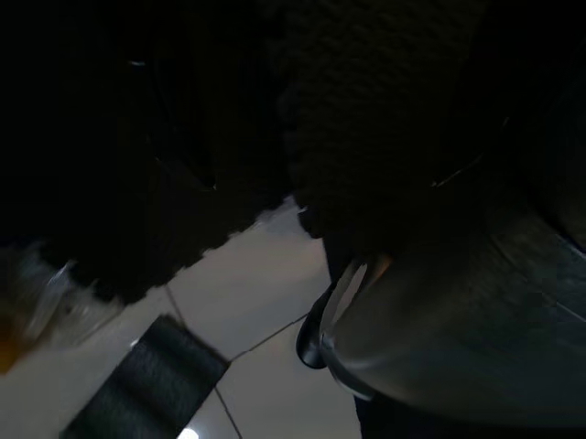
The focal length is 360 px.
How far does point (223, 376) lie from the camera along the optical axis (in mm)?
561

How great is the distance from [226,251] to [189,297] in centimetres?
9.6

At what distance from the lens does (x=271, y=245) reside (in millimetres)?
618

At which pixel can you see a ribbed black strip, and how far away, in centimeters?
(146,380), 53.6 centimeters

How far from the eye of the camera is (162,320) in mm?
560

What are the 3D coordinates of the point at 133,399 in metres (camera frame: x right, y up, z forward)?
(-0.233, -0.254, 0.528)

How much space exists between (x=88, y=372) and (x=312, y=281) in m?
0.37

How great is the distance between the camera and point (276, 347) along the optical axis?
0.58 metres

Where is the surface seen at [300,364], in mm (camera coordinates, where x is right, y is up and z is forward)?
(12, -219, 573)

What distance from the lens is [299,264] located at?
61.4 cm

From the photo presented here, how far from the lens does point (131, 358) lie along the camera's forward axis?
542 millimetres

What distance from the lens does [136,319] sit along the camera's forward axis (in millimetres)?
569

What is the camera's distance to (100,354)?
1.805ft

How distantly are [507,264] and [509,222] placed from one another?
17mm

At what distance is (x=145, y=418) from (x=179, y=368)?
0.08 metres
